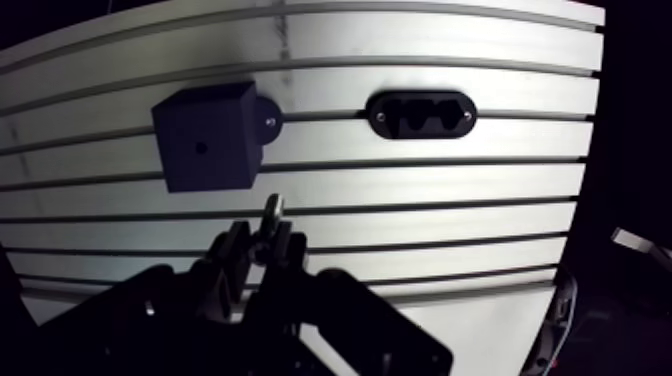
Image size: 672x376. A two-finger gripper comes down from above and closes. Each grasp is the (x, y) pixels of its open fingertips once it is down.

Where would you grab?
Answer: [[421, 147], [422, 85]]

